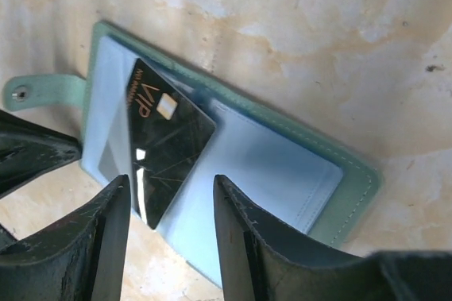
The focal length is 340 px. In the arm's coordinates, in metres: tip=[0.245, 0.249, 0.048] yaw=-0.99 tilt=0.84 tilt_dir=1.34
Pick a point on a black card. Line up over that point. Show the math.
Black card: at (161, 144)
Spot straight below the gripper: (200, 165)
Error right in the image ≈ -0.022 m
Error up in the image ≈ 0.006 m
Image right, in the arm's axes = (cos(yaw), sin(yaw)) = (cos(-0.99), sin(-0.99)) = (0.549, -0.836)
Image up, in the arm's axes = (-sin(yaw), cos(yaw)) = (0.836, 0.549)
Move = error right × image right + error up × image up = -0.022 × (0.549, -0.836) + 0.006 × (0.836, 0.549) = (-0.007, 0.022) m
Goal = tip + move = (0.245, 0.249) + (-0.007, 0.022) = (0.238, 0.271) m
Length of the move = √((-0.007)² + 0.022²) = 0.023 m
Lined up to begin with (within 0.02 m)? 0.023 ≥ 0.02, so no
